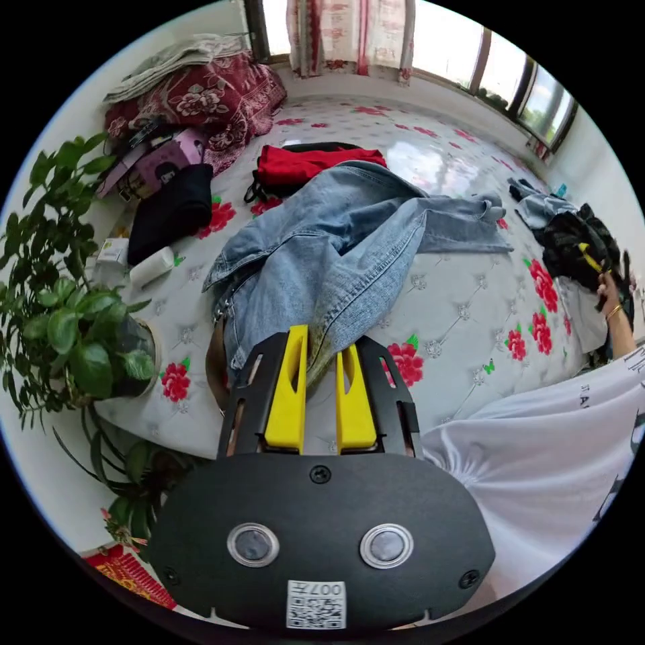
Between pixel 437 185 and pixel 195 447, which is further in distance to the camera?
pixel 437 185

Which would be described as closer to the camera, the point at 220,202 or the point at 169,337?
the point at 169,337

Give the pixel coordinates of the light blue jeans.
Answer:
(336,248)

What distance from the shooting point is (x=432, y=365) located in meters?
0.285

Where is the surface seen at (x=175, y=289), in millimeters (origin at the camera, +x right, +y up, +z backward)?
(-319, 82, -326)

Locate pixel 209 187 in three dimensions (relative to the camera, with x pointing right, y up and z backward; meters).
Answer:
(-0.323, 0.394, -0.385)

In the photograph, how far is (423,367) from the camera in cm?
28.5

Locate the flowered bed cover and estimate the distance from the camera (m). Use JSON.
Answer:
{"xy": [463, 316], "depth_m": 0.308}

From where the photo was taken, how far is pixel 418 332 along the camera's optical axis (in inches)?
11.83

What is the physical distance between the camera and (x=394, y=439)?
6.0 centimetres

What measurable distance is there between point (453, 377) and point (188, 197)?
645 mm

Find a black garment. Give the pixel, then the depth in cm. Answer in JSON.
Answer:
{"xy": [170, 209], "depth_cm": 28.8}

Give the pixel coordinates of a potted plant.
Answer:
(67, 336)

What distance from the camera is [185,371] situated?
0.283 metres

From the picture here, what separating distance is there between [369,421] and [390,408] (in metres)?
0.011

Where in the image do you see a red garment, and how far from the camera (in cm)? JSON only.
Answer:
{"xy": [310, 164], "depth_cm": 35.8}

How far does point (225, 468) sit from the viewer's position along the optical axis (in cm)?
4.5

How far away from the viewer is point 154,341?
27.5 cm

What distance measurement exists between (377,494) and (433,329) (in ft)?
1.049

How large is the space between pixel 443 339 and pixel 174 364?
497 millimetres

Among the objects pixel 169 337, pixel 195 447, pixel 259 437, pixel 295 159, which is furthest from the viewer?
pixel 295 159

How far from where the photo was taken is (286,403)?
0.242ft
